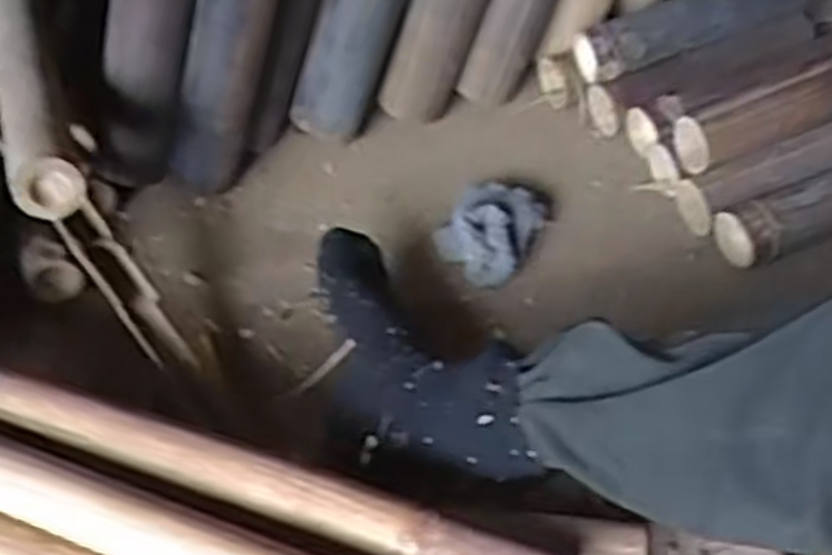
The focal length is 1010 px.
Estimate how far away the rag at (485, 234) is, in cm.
98.8
